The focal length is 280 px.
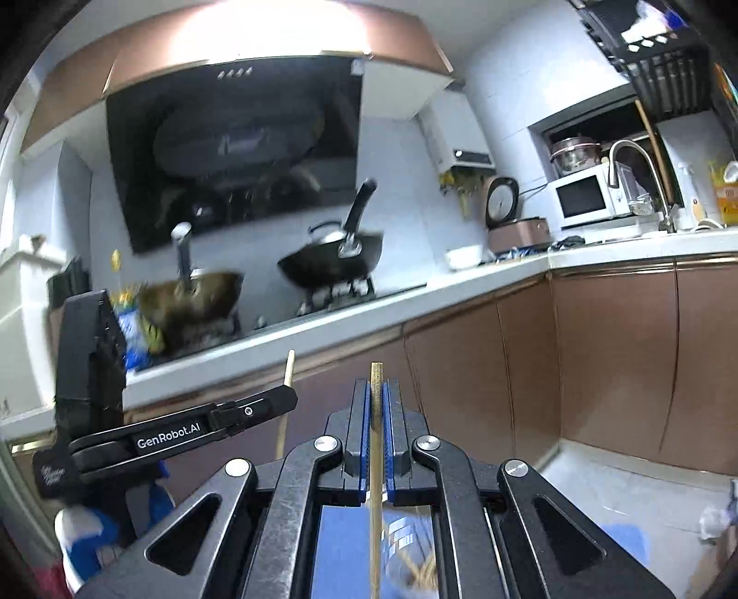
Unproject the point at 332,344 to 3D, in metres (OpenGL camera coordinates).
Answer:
(-0.076, -0.054, -0.493)

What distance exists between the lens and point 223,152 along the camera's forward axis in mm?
618

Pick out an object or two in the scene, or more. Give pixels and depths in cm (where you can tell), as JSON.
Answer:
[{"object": "rice cooker", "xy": [512, 230], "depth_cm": 117.6}, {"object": "black wok", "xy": [336, 262], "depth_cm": 69.5}, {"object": "sink tap", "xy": [657, 176]}, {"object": "microwave", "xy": [590, 196], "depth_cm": 94.3}, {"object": "brown cabinets", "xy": [599, 360], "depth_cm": 69.3}, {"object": "white counter", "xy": [369, 314], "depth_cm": 52.0}]

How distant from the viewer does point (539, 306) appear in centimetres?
77.4

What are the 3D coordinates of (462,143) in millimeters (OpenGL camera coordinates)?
(438, 863, -1208)

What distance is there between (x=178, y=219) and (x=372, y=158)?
0.873 metres

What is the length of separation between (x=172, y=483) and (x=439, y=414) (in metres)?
0.586

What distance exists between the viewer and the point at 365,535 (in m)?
0.358

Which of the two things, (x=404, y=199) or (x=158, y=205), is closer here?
(x=158, y=205)

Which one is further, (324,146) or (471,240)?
(471,240)

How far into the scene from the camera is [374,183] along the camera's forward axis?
20.12 inches

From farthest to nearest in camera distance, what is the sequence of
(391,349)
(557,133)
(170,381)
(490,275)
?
(557,133), (490,275), (391,349), (170,381)

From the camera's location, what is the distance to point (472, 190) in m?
1.343

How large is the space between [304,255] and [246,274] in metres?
0.398

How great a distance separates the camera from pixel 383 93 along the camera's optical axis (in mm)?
959

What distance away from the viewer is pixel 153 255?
2.560 feet

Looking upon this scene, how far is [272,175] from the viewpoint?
86.8cm

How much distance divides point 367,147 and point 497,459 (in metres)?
1.353
